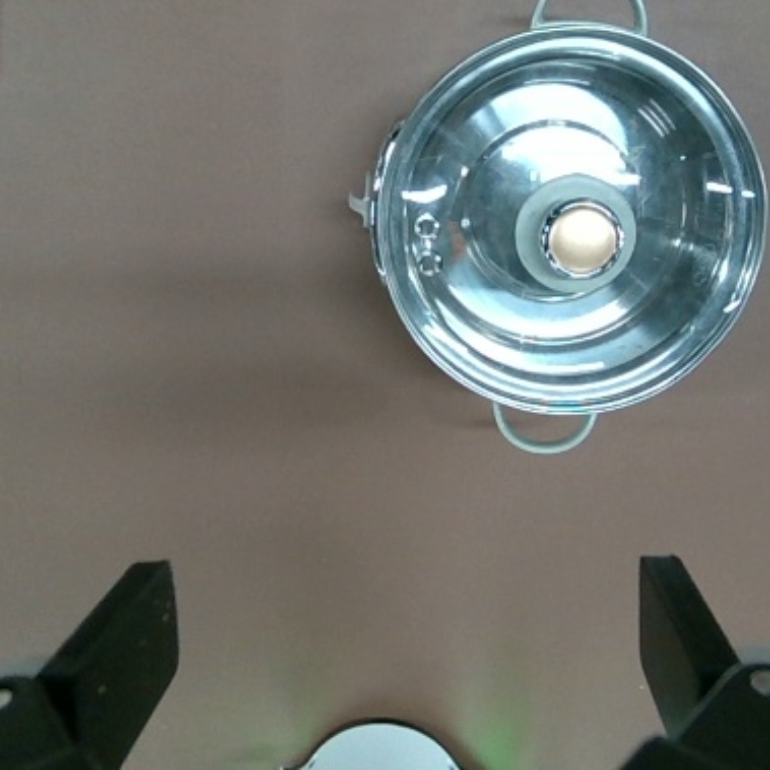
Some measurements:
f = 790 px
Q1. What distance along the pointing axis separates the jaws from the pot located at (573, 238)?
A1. about 0.278 m

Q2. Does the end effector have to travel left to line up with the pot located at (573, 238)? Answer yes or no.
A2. no

